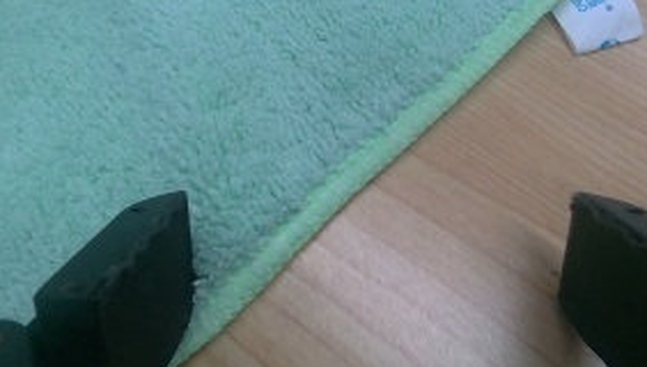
the white care label located at (597, 5) camera range: 13.4 cm
nearest to cam (the point at (141, 248)|the point at (308, 166)): the point at (141, 248)
nearer to lens (the point at (170, 164) / the point at (111, 14)): the point at (170, 164)
the cloth located at (134, 69) depth value: 11.3 cm
camera range to the point at (209, 326): 10.0 cm
